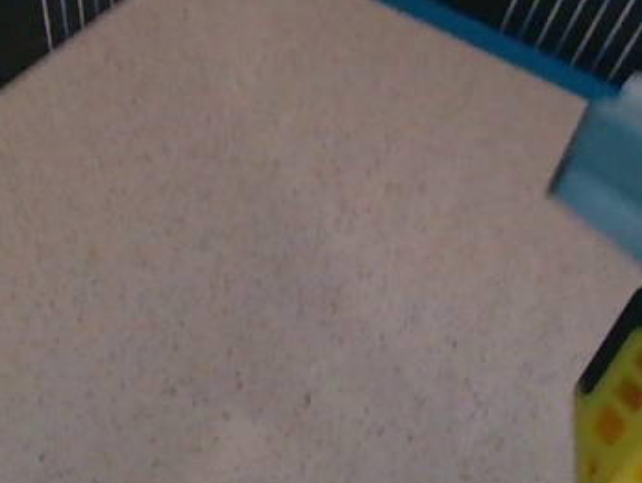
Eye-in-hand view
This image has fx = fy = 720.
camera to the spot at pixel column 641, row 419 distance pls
19.1 cm
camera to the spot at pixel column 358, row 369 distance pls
41.6 cm
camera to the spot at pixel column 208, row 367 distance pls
39.8 cm
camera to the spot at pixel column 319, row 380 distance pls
40.6 cm
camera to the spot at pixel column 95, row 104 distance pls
51.3 cm
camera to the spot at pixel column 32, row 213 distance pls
44.2 cm
